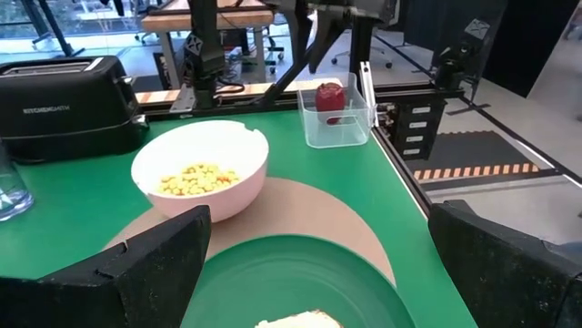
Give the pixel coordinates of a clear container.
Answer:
(338, 123)

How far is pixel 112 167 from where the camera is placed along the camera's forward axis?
0.552 m

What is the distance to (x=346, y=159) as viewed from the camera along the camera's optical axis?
55.0cm

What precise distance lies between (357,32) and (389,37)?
14.024ft

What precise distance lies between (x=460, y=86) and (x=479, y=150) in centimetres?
161.2

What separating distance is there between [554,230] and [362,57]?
1550 millimetres

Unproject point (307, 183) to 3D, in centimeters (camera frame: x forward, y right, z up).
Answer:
(49.9, 2.3, -2.8)

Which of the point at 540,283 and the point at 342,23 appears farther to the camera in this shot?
the point at 342,23

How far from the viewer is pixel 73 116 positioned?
1.724 ft

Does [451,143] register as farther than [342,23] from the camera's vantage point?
Yes

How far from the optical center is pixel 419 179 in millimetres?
1846

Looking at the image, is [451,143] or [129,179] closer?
[129,179]

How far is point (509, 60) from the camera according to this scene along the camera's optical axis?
2.959m

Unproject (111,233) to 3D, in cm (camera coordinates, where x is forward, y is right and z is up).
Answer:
(42.2, -26.4, -9.6)

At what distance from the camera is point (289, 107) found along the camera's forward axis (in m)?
0.721

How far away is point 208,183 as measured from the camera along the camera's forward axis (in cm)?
43.6

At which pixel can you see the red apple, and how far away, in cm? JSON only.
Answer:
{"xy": [329, 97], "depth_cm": 59.7}

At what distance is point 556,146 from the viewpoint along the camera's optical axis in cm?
210.5

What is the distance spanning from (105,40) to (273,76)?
2873mm
